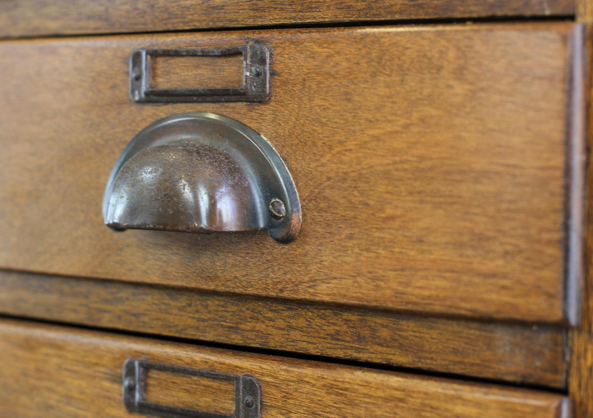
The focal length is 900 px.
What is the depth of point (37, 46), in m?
0.401
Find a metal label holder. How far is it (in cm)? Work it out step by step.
Position in the image: (201, 94)
Edges: (130, 79), (268, 74)
Apparent span = √((268 - 130)² + (79 - 74)²) = 138 px
Physical span ≈ 5.6 cm
Distance = focal length × physical span / apparent span = 900 × 5.6 / 138 = 36.5 cm
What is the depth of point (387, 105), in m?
0.333
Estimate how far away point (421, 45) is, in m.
0.329
